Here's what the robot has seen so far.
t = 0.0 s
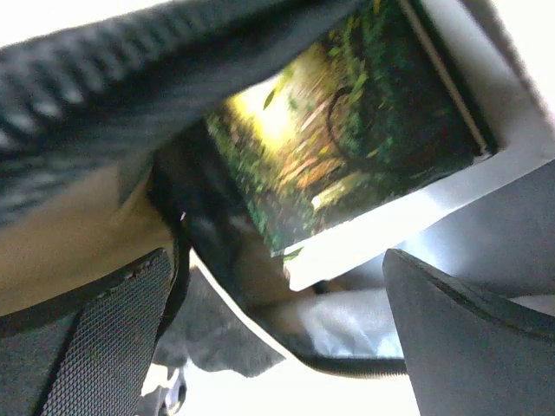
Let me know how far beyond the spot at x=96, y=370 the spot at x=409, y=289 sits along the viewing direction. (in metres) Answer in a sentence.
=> The gap is 0.032m.
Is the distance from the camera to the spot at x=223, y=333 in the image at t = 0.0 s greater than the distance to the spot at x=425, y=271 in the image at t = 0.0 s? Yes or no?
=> yes
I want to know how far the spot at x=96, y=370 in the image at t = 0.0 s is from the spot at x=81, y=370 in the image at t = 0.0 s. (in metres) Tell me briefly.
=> ~0.007m
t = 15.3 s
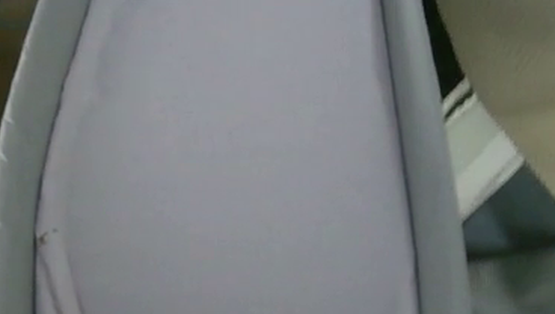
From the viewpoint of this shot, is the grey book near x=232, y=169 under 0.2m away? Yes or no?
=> yes
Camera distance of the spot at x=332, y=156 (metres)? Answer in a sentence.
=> It's 0.095m away.
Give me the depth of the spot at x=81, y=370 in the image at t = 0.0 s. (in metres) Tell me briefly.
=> Roughly 0.084m from the viewpoint.
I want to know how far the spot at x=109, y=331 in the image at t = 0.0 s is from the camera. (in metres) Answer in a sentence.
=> It's about 0.097m away.
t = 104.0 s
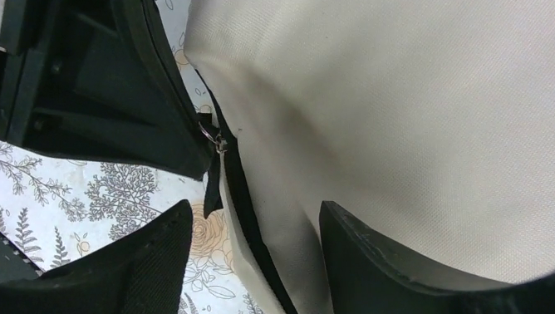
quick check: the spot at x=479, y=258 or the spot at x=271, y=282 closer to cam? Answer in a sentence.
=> The closer one is the spot at x=271, y=282.
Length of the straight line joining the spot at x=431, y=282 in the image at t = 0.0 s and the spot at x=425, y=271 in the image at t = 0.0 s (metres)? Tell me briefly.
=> approx 0.008m
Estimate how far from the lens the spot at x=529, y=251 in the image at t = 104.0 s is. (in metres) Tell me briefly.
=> 0.200m.
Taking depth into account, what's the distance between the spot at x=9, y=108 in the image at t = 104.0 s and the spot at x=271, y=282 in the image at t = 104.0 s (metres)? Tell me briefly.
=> Straight line: 0.112m.
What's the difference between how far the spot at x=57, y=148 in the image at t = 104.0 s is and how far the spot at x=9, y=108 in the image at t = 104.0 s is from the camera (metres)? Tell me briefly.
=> Estimated 0.021m.
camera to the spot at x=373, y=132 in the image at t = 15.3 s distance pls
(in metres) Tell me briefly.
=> Somewhere near 0.097m.
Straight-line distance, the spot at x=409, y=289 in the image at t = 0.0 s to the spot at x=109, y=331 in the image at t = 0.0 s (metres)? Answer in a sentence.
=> The distance is about 0.091m.
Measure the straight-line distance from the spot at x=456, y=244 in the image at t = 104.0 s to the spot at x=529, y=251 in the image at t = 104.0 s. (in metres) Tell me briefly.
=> Looks like 0.040m.
